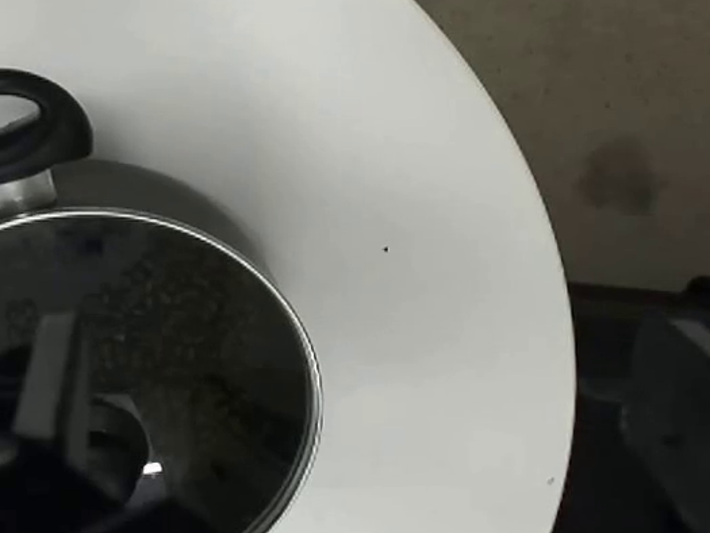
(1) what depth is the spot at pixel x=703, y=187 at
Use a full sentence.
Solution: The spot at pixel x=703, y=187 has a depth from the camera of 167.6 cm.
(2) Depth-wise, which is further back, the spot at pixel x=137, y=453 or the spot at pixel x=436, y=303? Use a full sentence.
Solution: Of the two, the spot at pixel x=137, y=453 and the spot at pixel x=436, y=303, the farther is the spot at pixel x=436, y=303.
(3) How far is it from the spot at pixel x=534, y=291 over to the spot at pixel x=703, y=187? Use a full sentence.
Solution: The real-world distance between the spot at pixel x=534, y=291 and the spot at pixel x=703, y=187 is approximately 109.6 cm.
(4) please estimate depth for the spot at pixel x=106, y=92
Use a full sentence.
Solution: Relative to the camera, the spot at pixel x=106, y=92 sits at a depth of 53.7 cm.
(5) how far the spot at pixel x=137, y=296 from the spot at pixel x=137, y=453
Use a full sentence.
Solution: Measured in 3D, the distance from the spot at pixel x=137, y=296 to the spot at pixel x=137, y=453 is 7.8 cm.
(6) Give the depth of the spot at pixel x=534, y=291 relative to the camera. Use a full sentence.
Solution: Looking through the camera, the spot at pixel x=534, y=291 is about 67.3 cm away.
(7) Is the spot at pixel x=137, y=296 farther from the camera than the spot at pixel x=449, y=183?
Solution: no
